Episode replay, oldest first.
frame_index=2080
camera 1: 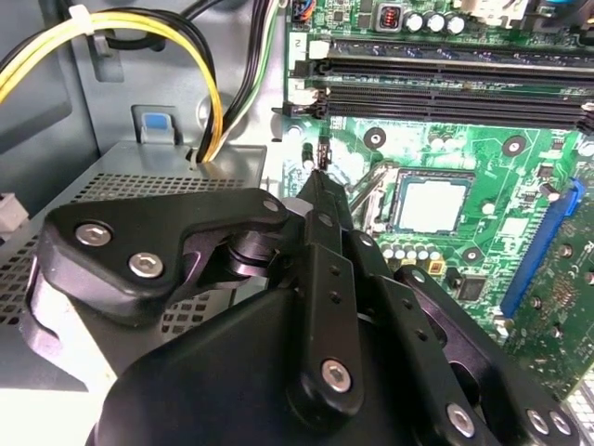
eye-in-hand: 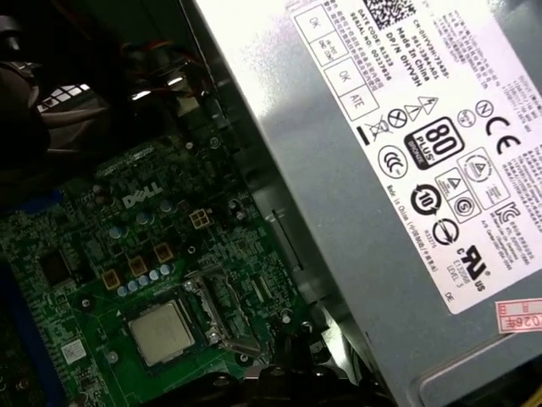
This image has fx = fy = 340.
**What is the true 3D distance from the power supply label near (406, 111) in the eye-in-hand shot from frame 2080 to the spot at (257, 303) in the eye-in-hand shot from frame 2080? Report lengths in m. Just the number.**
0.165

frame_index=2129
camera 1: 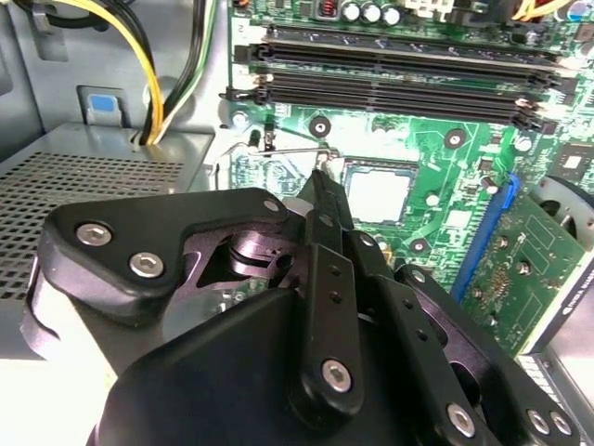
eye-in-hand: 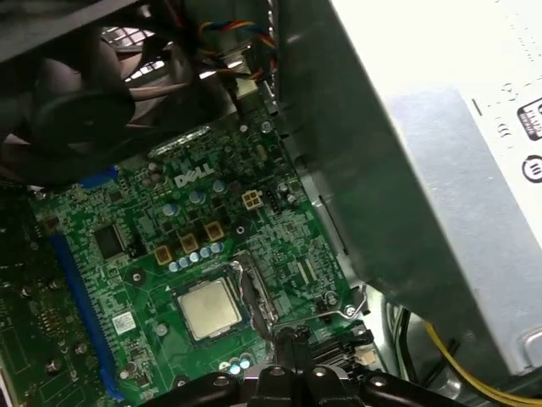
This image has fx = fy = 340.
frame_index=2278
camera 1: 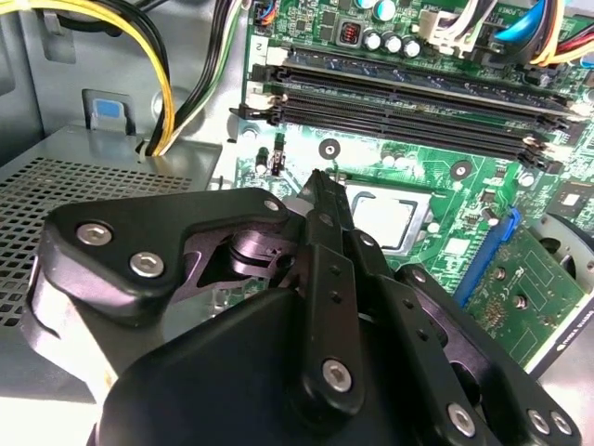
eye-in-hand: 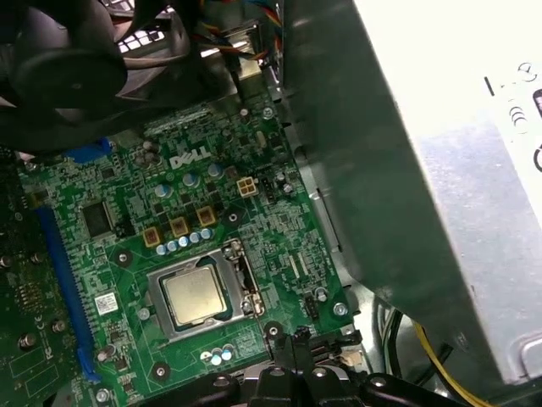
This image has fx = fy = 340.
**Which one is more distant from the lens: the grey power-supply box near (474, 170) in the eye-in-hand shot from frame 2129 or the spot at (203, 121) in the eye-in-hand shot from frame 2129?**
spot at (203, 121) in the eye-in-hand shot from frame 2129

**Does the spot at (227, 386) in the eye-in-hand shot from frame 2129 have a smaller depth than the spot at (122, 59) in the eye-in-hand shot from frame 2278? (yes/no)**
yes

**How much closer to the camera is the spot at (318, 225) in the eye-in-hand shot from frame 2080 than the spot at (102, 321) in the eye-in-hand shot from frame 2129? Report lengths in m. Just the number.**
0.145

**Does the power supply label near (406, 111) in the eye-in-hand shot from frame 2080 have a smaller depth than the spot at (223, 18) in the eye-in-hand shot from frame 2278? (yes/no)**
yes

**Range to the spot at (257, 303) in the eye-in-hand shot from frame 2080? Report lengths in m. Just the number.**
0.213

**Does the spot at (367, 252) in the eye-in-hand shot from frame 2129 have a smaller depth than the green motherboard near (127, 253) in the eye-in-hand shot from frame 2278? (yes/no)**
yes

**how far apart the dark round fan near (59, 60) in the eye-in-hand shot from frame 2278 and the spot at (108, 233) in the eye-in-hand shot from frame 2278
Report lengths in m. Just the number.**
0.130

